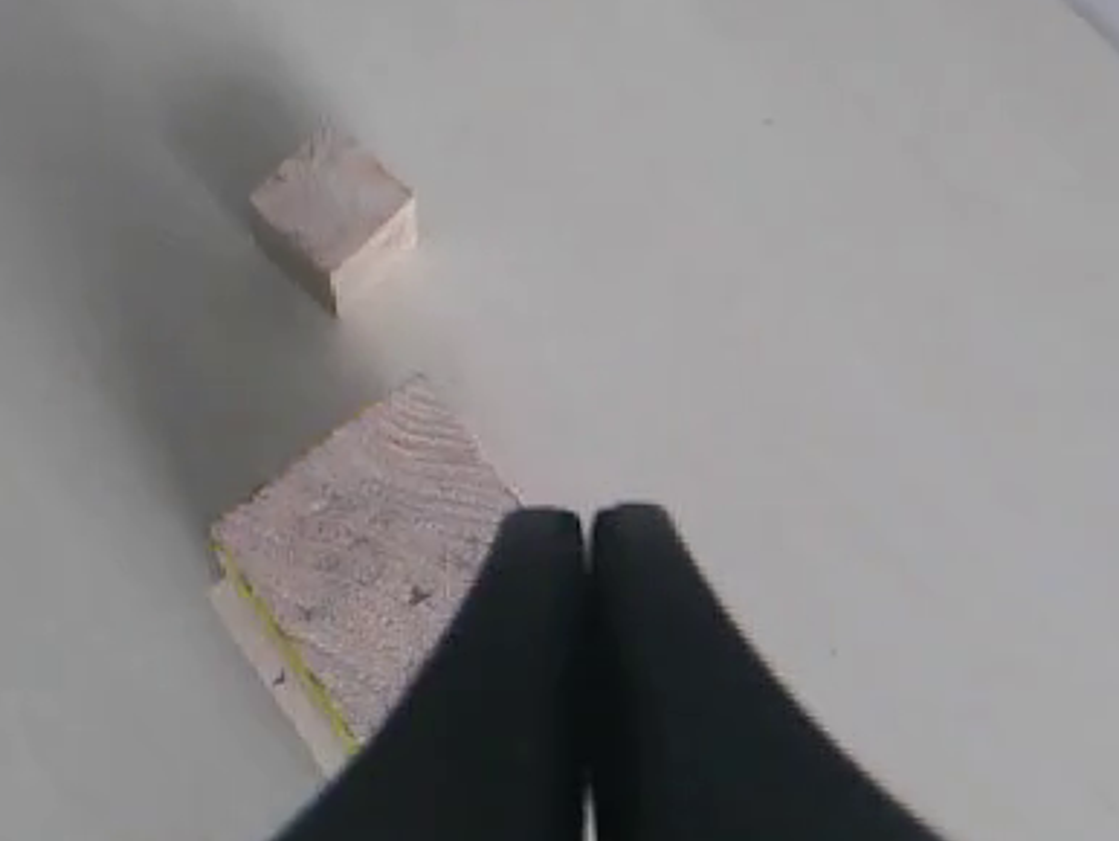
grip width for the tiny cube located at (337, 216): 48 mm.
the tiny cube located at (337, 216) depth (from camera): 455 mm.
